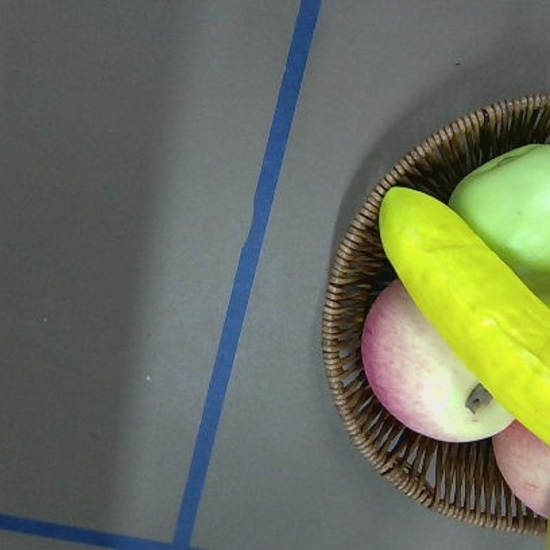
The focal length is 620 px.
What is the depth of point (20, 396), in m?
0.341
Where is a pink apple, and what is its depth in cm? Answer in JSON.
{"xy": [418, 368], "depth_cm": 27.4}
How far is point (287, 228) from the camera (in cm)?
33.4
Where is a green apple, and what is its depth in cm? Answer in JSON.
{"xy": [533, 206], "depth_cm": 26.8}
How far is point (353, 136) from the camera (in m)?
0.327
